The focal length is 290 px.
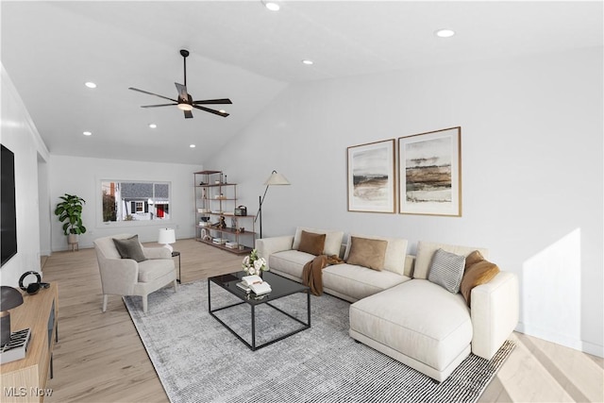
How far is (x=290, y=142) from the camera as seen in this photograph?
5.58m

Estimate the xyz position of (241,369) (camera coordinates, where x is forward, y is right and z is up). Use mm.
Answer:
(2250, -474, -1308)

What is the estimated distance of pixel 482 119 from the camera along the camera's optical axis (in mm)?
3053

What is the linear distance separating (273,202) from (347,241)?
222 centimetres

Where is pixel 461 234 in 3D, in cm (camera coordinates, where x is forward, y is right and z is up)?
(325, 180, -37)

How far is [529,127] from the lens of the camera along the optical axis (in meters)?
2.75

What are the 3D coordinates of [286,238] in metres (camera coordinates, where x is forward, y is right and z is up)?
(5.06, -0.27, -0.64)

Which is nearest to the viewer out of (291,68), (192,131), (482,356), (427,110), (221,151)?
(482,356)

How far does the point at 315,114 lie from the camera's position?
16.4 feet

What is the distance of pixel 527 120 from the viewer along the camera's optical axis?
9.07ft

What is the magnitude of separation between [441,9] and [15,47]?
4615mm

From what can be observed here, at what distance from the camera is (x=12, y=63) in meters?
3.67

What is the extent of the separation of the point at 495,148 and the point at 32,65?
575cm

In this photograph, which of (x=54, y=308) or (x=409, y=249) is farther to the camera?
(x=409, y=249)

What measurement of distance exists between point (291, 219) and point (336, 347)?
3.29 m

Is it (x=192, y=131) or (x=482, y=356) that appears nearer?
(x=482, y=356)

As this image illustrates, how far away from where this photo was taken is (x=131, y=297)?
3.82 metres

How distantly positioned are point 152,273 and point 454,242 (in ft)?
11.8

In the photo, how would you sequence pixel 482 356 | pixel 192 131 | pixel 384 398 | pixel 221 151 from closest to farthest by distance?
pixel 384 398
pixel 482 356
pixel 192 131
pixel 221 151

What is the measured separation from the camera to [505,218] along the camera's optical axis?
293cm

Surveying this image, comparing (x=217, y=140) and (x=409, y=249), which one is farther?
(x=217, y=140)

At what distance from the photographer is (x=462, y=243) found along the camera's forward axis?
3.24 m

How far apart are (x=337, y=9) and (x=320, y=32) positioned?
0.51m
